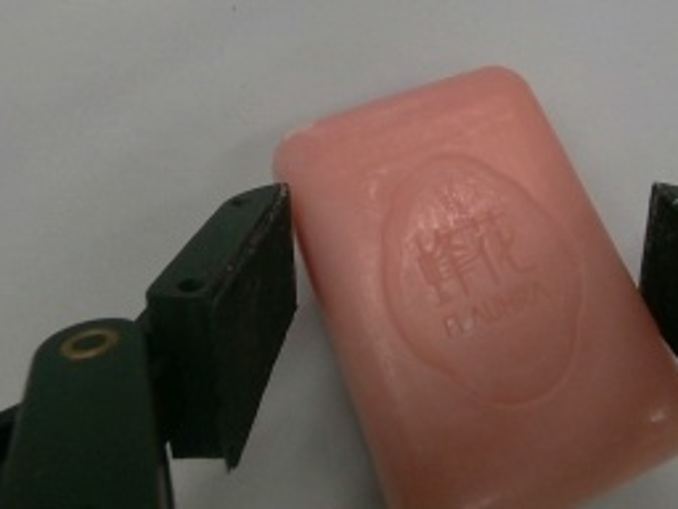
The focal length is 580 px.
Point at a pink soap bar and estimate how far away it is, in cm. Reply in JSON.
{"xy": [523, 398], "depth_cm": 9.1}
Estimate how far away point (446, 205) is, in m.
0.10
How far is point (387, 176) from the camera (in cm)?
10.3
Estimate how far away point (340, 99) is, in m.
0.14
